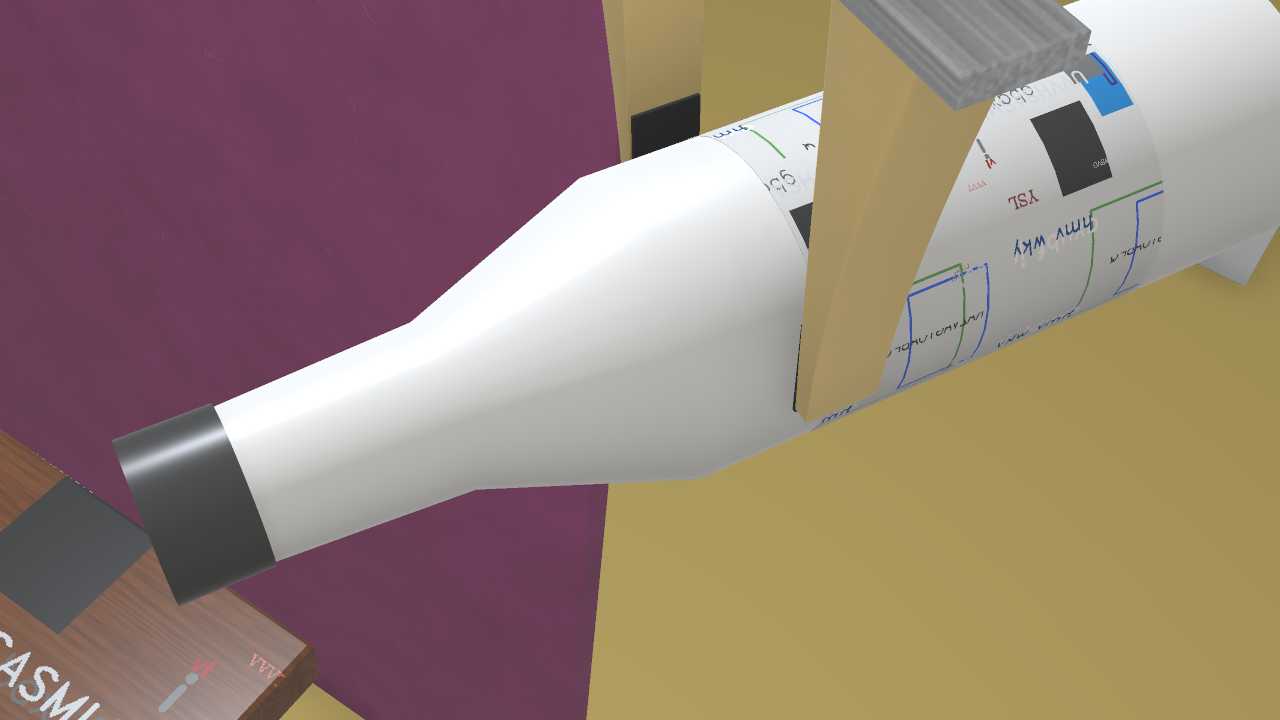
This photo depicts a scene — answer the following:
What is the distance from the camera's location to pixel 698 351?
0.255m

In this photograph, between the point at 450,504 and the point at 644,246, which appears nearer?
the point at 644,246

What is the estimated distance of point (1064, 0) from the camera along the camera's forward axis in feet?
6.642

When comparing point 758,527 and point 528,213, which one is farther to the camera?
point 758,527

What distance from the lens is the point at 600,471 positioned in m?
0.268

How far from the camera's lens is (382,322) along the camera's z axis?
848 mm

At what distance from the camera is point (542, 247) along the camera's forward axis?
26.4 cm

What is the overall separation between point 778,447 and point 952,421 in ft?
0.613

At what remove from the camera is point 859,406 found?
0.284 meters

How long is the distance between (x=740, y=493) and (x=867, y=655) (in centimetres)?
20.4

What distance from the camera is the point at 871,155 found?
0.684 ft

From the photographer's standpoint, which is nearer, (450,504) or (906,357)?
(906,357)

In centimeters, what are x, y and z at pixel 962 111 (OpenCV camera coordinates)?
(4.4, -3.4, 20.6)

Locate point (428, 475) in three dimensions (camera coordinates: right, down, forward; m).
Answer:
(-0.036, 0.020, 0.257)

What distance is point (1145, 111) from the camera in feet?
0.934

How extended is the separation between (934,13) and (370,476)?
121 mm

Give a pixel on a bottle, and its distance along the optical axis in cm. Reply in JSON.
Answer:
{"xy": [709, 300], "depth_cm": 25.6}

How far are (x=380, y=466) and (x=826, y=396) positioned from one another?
77 millimetres
